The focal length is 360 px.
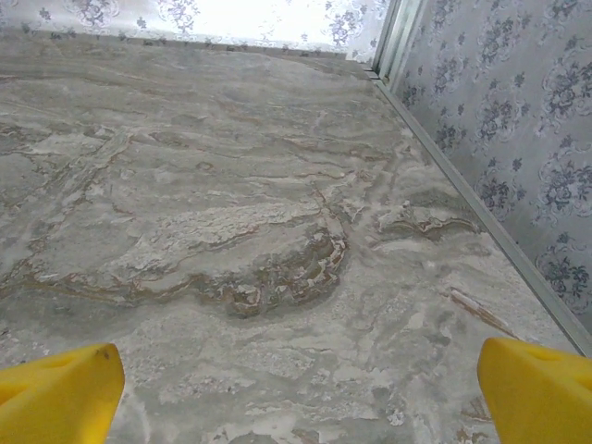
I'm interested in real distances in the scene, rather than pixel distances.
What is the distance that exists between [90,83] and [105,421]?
397 millimetres

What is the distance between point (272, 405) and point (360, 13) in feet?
1.83

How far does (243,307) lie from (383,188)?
6.92 inches

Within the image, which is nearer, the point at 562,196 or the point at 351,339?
the point at 351,339

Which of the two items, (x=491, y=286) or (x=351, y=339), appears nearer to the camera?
(x=351, y=339)

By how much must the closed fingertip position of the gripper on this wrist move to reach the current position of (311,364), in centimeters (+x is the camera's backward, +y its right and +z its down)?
(-11.0, 0.7, 4.5)

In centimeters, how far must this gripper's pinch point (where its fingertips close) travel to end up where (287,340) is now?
12.3

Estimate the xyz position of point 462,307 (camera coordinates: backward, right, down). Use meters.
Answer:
(-0.248, 0.114, 0.059)

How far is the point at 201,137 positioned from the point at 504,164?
0.32 m

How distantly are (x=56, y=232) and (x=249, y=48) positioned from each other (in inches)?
16.34

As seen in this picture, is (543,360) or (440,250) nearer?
(543,360)

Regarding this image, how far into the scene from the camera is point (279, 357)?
0.20 m

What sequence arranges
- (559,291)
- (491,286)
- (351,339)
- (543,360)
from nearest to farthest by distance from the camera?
(543,360)
(351,339)
(491,286)
(559,291)

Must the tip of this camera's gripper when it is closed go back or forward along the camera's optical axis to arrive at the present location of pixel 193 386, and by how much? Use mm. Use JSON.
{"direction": "forward", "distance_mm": 93}

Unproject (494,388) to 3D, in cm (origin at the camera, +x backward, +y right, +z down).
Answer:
(-8.8, 4.9, 4.1)

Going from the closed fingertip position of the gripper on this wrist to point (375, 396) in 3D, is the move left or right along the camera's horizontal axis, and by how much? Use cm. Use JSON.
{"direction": "right", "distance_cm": 4.2}

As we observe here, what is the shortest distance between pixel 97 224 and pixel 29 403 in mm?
211

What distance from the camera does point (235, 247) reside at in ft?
0.84

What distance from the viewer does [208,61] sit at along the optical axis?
1.540 feet

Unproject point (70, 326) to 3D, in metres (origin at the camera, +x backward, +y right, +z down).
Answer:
(-0.198, -0.125, 0.058)

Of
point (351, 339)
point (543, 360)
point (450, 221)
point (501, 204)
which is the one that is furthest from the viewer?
point (501, 204)

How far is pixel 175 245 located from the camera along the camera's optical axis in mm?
249

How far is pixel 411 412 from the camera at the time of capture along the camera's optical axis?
19.3 centimetres

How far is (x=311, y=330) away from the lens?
8.60 inches

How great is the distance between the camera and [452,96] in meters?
0.47

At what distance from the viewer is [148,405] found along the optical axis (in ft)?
0.58

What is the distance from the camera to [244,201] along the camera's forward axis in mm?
290
